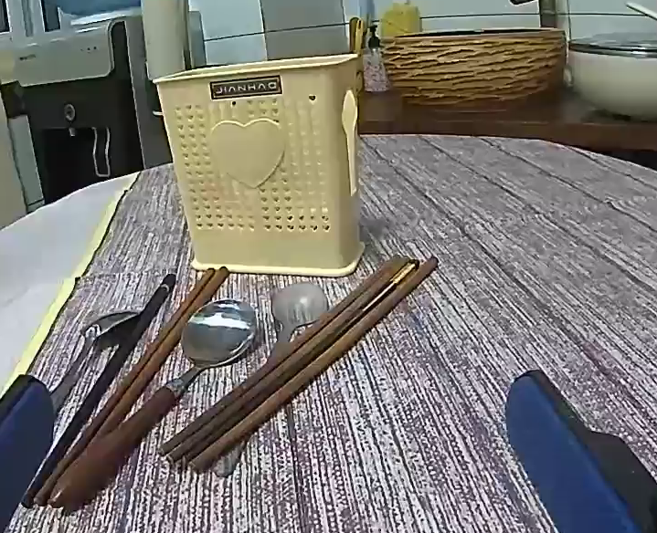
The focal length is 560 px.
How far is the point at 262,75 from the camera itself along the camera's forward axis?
1.174 ft

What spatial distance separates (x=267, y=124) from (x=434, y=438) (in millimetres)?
235

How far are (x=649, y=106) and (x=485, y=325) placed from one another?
0.68m

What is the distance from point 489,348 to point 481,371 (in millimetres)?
24

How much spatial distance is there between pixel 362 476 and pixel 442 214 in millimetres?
323

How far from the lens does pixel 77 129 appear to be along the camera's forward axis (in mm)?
1079

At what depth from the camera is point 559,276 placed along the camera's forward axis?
37.7 cm

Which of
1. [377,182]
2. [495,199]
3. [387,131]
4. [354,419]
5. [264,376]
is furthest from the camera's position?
[387,131]

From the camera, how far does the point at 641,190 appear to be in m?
0.52

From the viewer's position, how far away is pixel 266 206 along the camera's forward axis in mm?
405

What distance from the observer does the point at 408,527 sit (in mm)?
200

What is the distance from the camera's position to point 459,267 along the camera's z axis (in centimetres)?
40.6

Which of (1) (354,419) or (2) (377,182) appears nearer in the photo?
(1) (354,419)

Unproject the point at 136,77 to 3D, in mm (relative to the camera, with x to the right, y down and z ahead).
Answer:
(-359, -355, 972)

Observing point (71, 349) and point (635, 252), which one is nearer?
point (71, 349)

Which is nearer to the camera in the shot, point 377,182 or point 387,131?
point 377,182

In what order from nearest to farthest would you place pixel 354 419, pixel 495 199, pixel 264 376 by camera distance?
pixel 354 419 → pixel 264 376 → pixel 495 199

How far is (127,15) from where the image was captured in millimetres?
982

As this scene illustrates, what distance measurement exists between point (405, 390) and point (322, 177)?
167 mm

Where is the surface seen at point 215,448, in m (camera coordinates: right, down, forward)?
(-0.050, 0.083, 0.242)

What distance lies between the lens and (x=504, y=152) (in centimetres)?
69.4

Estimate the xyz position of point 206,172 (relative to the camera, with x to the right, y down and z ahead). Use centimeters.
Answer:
(-9.0, -6.9, 40.4)

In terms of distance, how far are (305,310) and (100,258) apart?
0.23m
